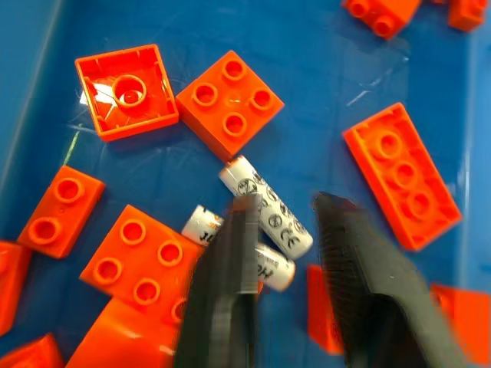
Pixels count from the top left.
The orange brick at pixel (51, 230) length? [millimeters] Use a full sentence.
The object referred to as the orange brick at pixel (51, 230) is roughly 30 millimeters long.
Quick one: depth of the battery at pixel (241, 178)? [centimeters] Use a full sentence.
Relative to the camera, the battery at pixel (241, 178) sits at a depth of 12.3 centimeters.
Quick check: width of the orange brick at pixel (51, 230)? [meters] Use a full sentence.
The orange brick at pixel (51, 230) measures 0.016 meters across.
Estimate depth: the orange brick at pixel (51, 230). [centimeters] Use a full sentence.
The orange brick at pixel (51, 230) sits 10.6 centimeters from the camera.
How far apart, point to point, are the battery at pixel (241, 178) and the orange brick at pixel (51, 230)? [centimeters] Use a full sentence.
The straight-line distance between the battery at pixel (241, 178) and the orange brick at pixel (51, 230) is 7.2 centimeters.
